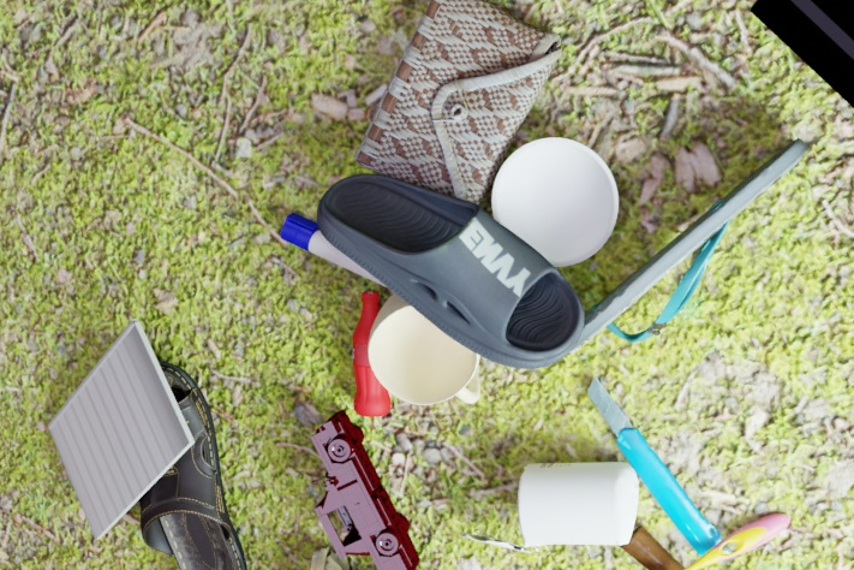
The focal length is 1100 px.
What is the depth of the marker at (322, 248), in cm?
104.2
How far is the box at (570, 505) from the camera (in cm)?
100.6
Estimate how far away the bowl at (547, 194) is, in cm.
95.8
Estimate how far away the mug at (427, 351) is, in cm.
99.6
